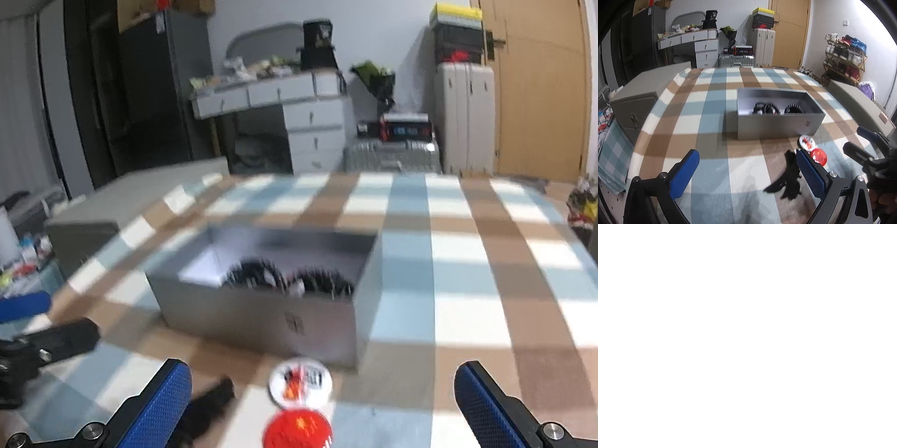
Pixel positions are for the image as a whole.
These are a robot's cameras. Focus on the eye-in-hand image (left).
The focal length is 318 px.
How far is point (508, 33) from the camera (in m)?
1.365
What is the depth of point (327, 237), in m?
0.275
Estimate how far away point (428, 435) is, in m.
0.166
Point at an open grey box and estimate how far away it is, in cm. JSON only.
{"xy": [265, 320], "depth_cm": 21.5}
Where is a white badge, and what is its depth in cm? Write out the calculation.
Location: (300, 379)
Edge pixels: (267, 384), (332, 384)
Apparent size = 332 - 267 = 65 px
True size ≈ 4.4 cm
Distance from the camera = focal length · true size / apparent size = 318 · 4.4 / 65 = 21.5 cm
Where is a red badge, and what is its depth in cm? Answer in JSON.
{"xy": [299, 438], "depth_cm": 16.8}
